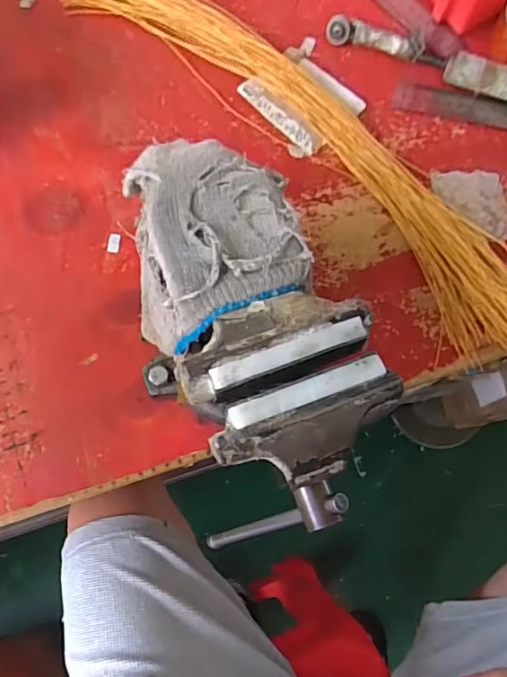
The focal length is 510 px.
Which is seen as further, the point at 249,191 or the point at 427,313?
the point at 427,313

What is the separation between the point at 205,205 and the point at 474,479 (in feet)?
3.448

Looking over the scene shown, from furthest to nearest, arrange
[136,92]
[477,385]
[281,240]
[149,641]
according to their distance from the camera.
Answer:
1. [477,385]
2. [136,92]
3. [149,641]
4. [281,240]

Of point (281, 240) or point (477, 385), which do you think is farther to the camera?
point (477, 385)

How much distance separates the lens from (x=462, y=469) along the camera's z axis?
1.146 meters

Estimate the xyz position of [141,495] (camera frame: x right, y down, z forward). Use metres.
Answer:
(-0.117, 0.166, 0.506)

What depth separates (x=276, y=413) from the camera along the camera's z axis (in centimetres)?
24.9

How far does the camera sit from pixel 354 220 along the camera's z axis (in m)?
0.453

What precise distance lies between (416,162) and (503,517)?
2.954 feet

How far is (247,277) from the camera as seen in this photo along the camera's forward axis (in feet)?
0.947

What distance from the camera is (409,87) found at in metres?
0.509

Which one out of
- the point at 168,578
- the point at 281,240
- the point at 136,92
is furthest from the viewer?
the point at 136,92

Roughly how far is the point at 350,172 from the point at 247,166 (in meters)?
0.169

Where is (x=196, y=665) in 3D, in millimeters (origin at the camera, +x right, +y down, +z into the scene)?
(-50, 292, 405)

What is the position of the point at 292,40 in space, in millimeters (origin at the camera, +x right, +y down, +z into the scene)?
(33, -256, 524)

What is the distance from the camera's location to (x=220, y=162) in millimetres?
329

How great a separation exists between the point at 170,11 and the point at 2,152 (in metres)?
0.194

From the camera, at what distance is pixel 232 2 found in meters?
0.539

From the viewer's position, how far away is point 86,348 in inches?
15.30

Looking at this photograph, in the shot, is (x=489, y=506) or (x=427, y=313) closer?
(x=427, y=313)

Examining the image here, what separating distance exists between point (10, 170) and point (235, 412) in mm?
324

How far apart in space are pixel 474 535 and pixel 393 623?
27.8 cm

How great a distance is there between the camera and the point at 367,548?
106.2 centimetres
